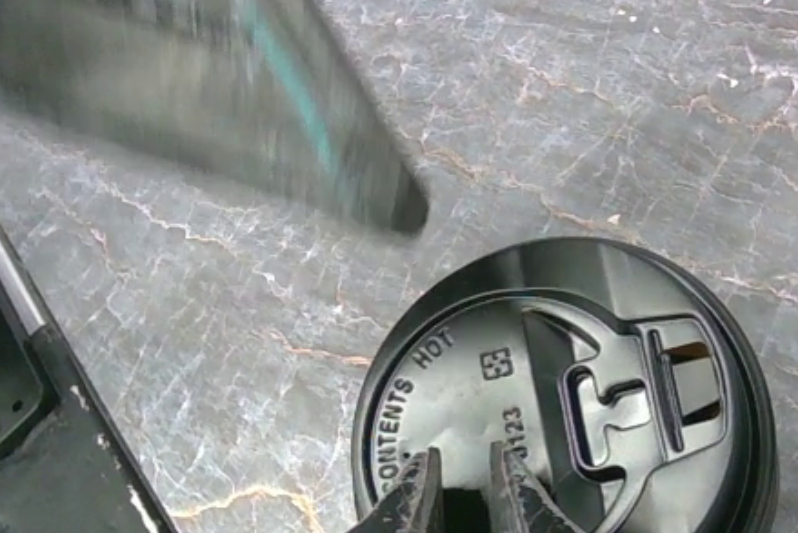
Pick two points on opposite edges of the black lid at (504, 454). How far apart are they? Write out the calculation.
Real span: about 8.3 cm
Opposite edges: (352, 492), (765, 390)
Apparent span = sqrt((765 - 352)^2 + (492 - 390)^2) = 425 px
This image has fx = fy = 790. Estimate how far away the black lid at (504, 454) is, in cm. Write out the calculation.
Distance = focal length * real span / apparent span = 790 * 8.3 / 425 = 15.4 cm
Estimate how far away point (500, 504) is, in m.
0.117
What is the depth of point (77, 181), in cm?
43.7
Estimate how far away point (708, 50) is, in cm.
32.4
